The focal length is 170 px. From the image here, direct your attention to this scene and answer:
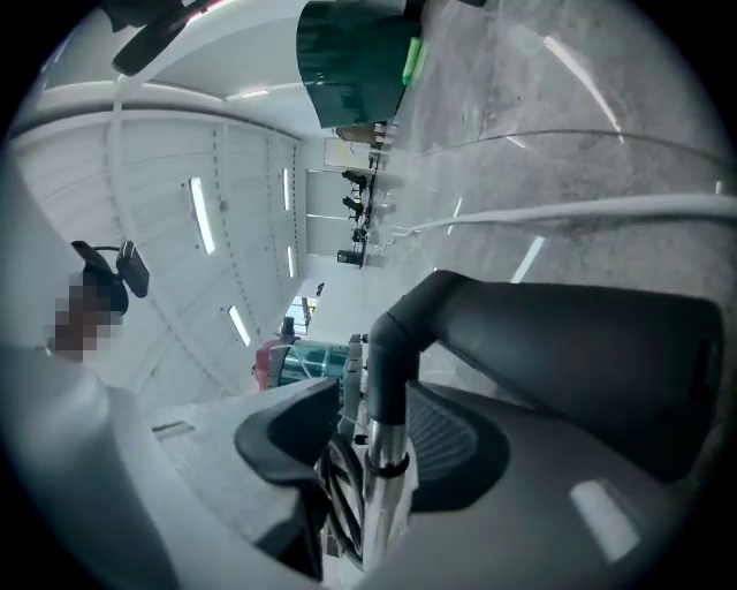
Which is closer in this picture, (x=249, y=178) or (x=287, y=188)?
(x=249, y=178)

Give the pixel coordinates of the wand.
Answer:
(386,490)

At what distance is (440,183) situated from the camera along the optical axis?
22.0 centimetres

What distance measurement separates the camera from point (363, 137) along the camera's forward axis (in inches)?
88.81

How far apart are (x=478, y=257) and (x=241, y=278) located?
474.1 cm

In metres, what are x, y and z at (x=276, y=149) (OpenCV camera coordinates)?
(-2.651, -4.154, 3.661)

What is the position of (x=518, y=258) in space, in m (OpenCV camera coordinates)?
(0.096, -0.024, 0.091)

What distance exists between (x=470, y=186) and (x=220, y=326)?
14.638 feet

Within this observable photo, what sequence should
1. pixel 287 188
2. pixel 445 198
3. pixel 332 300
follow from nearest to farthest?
pixel 445 198
pixel 332 300
pixel 287 188

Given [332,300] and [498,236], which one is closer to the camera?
[498,236]

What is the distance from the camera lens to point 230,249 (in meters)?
3.072

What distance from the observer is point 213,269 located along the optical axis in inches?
104.92

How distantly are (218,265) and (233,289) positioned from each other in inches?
29.09

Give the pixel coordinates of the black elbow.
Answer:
(396, 334)

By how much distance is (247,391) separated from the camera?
11.860ft

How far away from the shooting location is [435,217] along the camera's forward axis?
0.760 ft

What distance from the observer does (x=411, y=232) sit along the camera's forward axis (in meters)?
0.338

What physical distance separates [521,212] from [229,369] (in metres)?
5.075

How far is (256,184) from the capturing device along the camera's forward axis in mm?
3410
